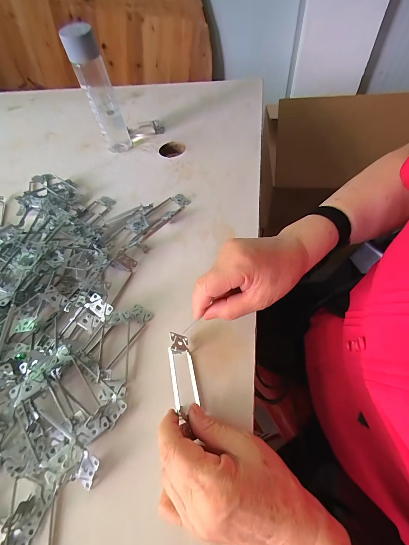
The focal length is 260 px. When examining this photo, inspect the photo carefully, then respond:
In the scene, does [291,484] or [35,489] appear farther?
[35,489]

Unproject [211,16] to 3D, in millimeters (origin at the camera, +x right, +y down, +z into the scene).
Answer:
(32, -1211, 1212)

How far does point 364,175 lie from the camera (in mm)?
327

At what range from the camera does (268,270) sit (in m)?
0.256

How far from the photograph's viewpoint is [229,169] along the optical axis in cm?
49.3

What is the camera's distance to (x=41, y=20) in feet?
3.475

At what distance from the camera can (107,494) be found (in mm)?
247

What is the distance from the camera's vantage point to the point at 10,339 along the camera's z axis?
34.4 centimetres

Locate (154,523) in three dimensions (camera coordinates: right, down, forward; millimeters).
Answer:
(-45, 227, 231)

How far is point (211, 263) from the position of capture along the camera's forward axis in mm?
385

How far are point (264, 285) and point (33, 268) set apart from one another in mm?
314

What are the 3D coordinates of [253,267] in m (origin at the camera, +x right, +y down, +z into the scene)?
(0.048, -0.005, 0.250)

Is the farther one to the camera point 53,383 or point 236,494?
point 53,383

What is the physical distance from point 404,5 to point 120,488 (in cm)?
162.8

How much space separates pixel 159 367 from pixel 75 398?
0.328ft

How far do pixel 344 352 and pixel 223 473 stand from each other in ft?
0.703

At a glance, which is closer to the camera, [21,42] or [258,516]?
[258,516]

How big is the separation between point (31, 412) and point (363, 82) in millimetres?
1662

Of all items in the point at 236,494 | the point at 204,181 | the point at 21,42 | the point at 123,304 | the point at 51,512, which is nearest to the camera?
the point at 236,494

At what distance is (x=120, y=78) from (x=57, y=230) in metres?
1.257

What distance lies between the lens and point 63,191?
1.598 ft

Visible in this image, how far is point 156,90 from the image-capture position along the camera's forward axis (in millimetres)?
697

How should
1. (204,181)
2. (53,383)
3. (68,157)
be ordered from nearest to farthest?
1. (53,383)
2. (204,181)
3. (68,157)
